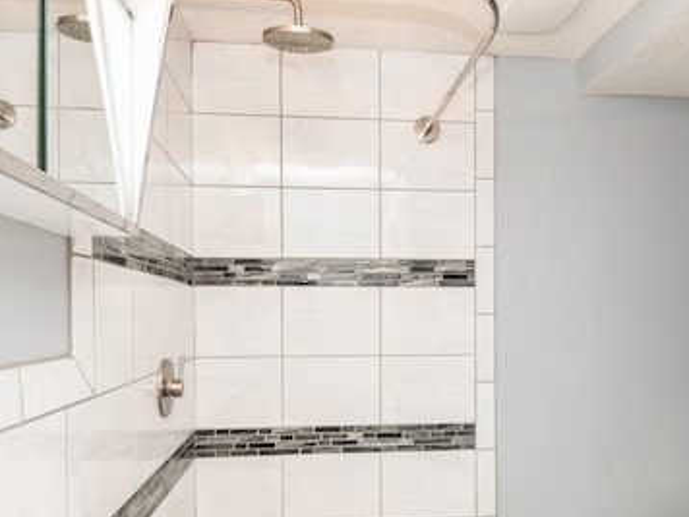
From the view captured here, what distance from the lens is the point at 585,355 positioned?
7.03 ft

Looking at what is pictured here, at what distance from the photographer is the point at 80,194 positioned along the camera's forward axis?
2.47 ft

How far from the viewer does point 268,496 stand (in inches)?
79.1

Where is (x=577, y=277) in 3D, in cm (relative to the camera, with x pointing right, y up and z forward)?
(91, -8, 217)

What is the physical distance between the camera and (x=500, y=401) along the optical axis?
2.10m

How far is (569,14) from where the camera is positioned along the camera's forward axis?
1.90 m

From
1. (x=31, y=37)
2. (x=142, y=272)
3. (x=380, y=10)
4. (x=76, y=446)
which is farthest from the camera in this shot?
(x=380, y=10)

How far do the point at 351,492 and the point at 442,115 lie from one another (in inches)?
57.1

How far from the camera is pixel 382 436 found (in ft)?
6.75

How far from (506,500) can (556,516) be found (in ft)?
0.70

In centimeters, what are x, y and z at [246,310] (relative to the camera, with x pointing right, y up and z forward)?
(-35, -20, 208)

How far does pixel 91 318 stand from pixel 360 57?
58.1 inches

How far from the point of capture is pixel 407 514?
2.03 metres

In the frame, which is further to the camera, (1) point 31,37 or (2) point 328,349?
(2) point 328,349

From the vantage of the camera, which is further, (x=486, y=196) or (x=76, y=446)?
(x=486, y=196)

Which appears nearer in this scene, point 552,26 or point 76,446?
point 76,446

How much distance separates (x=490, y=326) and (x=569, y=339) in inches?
12.9

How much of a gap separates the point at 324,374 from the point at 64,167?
1.43 m

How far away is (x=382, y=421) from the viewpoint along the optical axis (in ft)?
6.77

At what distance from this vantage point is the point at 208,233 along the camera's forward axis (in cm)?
209

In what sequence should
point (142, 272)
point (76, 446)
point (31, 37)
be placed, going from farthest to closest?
1. point (142, 272)
2. point (76, 446)
3. point (31, 37)

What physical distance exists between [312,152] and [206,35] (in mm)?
535

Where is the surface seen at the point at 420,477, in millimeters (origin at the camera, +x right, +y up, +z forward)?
(290, -826, 2046)
